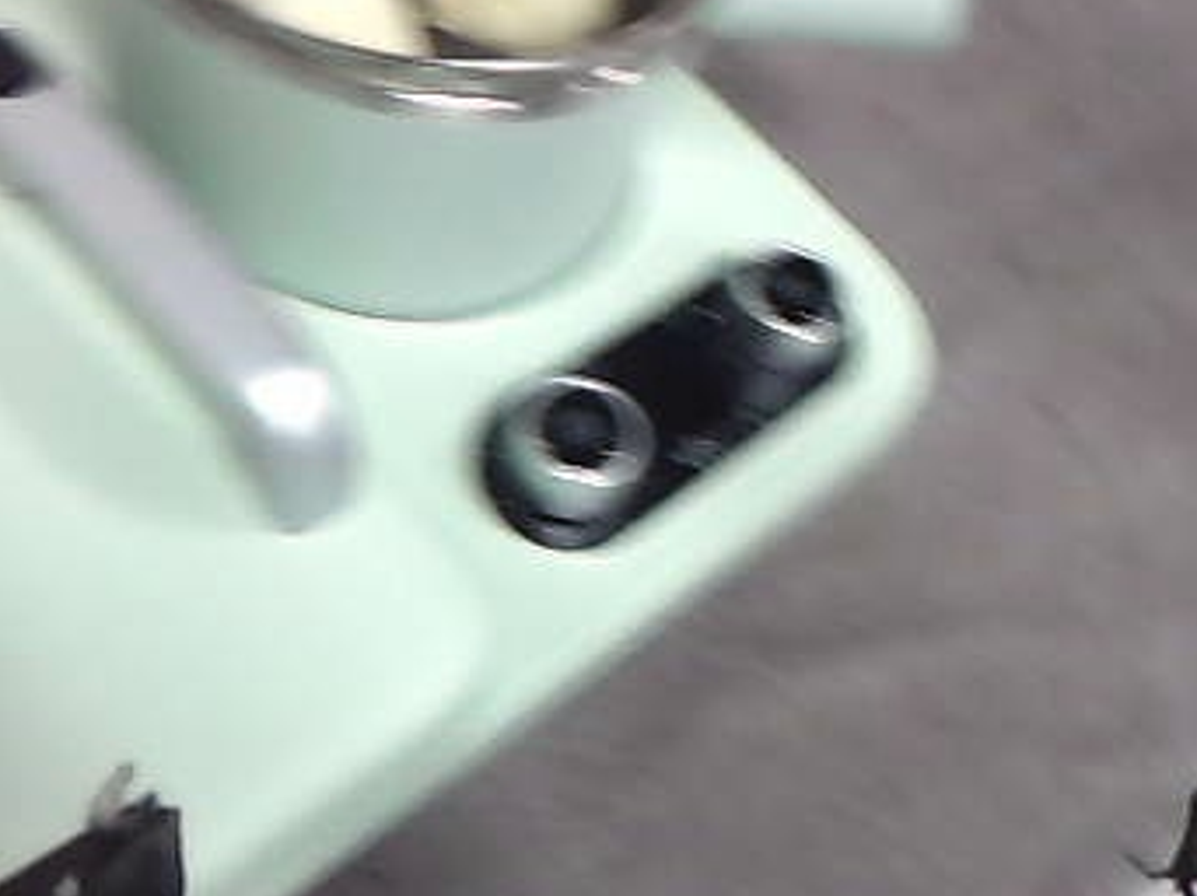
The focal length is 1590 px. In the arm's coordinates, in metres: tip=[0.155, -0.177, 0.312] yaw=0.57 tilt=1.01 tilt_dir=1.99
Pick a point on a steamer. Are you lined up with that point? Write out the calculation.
Steamer: at (390, 183)
Spot straight below the gripper: below the picture
Offset right in the picture ~ -0.038 m
Offset up in the picture ~ 0.228 m
Picture right, in the arm's axes = (cos(yaw), sin(yaw)) = (cos(0.57), sin(0.57)) = (0.842, 0.540)
Picture up, in the arm's axes = (-sin(yaw), cos(yaw)) = (-0.540, 0.842)
Move = offset right * picture right + offset up * picture up = -0.038 * (0.842, 0.540) + 0.228 * (-0.540, 0.842) = (-0.155, 0.171) m
Goal = tip + move = (0.155, -0.177) + (-0.155, 0.171) = (0.000, -0.006) m
Length of the move = sqrt((-0.155)**2 + 0.171**2) = 0.231 m
Lined up (within 0.02 m)? 0.231 >= 0.02, so no
